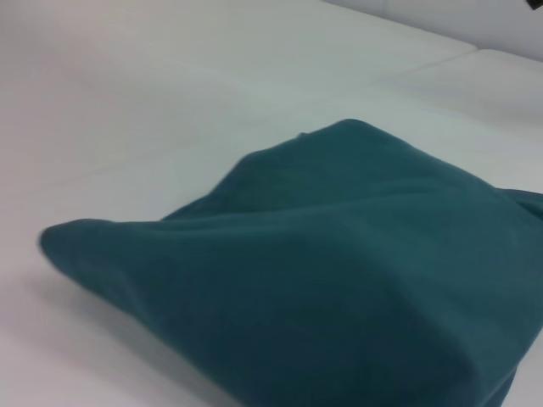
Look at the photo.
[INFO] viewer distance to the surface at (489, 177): 17.9 inches
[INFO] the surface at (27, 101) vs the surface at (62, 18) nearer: The surface at (27, 101)
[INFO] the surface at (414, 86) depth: 25.6 inches
